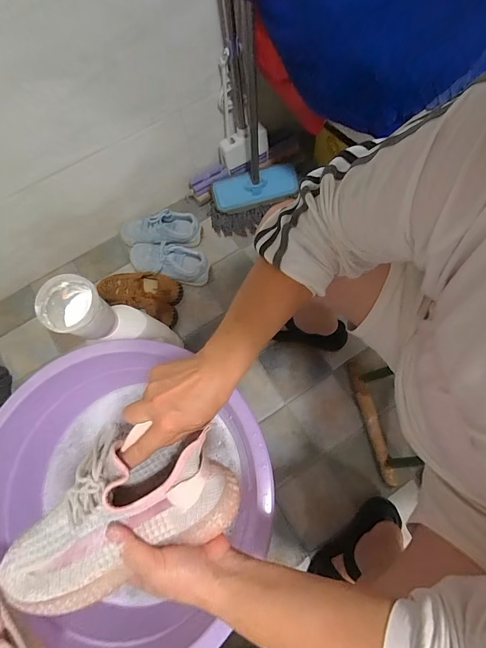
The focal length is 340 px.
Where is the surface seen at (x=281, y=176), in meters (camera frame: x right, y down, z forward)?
(0.110, -0.419, 0.958)

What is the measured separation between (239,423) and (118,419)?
0.842 feet

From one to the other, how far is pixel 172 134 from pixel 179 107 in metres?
0.064

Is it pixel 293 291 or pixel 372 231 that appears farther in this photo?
pixel 293 291

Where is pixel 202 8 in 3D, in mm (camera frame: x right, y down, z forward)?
(-78, -612, 652)

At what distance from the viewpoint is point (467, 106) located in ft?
0.721

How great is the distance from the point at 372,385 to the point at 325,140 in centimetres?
64.0

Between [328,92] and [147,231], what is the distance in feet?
1.850

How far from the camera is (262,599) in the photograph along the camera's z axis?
11.48 inches

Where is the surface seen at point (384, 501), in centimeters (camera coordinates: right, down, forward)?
(30.1, 37.8, 71.5)

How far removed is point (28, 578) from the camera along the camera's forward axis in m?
0.317

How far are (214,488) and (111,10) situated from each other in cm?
75.7

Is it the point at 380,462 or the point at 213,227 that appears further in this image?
the point at 213,227

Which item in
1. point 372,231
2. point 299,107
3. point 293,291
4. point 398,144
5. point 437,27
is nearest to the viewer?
point 398,144

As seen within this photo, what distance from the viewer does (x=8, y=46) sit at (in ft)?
1.775

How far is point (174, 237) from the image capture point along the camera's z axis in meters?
0.928

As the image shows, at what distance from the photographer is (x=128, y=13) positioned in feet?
1.918

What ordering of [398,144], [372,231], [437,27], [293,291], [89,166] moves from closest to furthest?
[398,144]
[372,231]
[293,291]
[437,27]
[89,166]

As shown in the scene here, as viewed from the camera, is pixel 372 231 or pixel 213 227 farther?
pixel 213 227

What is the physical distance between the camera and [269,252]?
1.152ft

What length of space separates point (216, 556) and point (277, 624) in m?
0.073

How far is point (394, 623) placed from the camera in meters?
0.269

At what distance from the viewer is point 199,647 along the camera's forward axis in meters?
0.421
